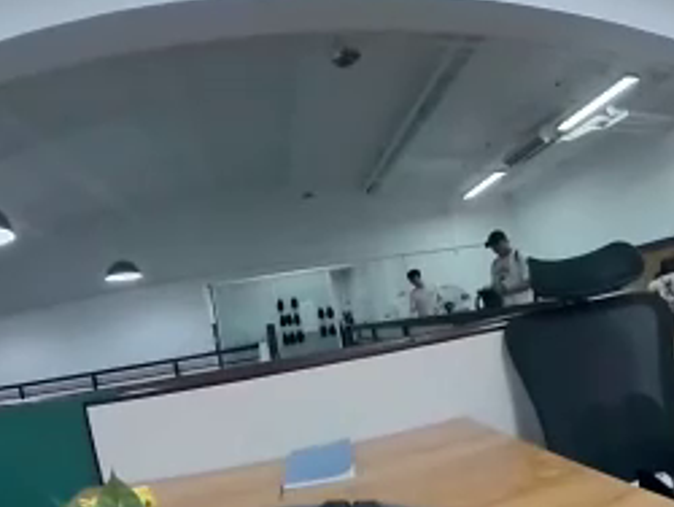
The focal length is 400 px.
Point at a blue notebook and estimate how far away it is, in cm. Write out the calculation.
Pixel: (316, 465)
Endpoints: (283, 471), (355, 458)
Size in pixels = sqrt((355 - 283)**2 + (471 - 458)**2) = 73 px
Physical size ~ 15.5 cm
Depth = focal length * physical size / size in pixels = 400 * 15.5 / 73 = 84.9 cm
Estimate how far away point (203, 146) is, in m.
4.56
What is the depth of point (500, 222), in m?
5.69
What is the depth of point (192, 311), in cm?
548.6
